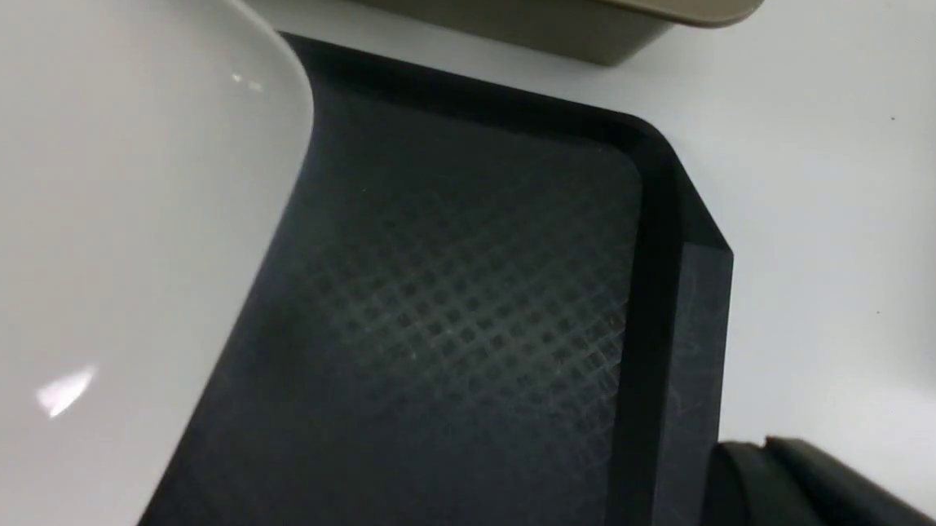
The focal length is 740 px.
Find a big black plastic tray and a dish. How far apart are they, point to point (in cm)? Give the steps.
Big black plastic tray: at (450, 432), depth ≈ 33.2 cm
Dish: at (63, 367), depth ≈ 31.0 cm
Difference across the image ≈ 16.3 cm
Depth difference = 33.2 - 31.0 = 2.2 cm
Straight-line distance = √(difference across the image² + depth difference²) = √(16.3² + 2.2²) = 16.4 cm
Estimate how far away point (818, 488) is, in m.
0.093
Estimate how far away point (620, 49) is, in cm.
36.7
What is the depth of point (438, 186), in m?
0.360
